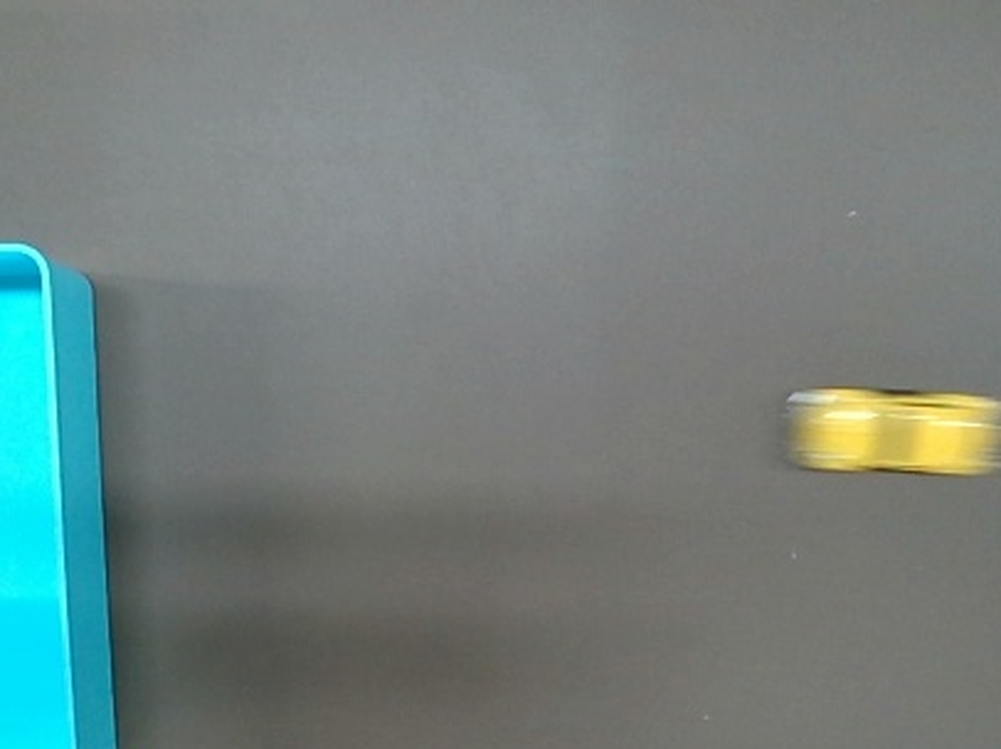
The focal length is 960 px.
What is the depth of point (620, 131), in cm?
49.7
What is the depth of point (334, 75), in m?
0.492
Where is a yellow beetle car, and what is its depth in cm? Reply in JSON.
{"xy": [837, 427], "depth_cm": 51.9}
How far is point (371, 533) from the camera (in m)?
0.535
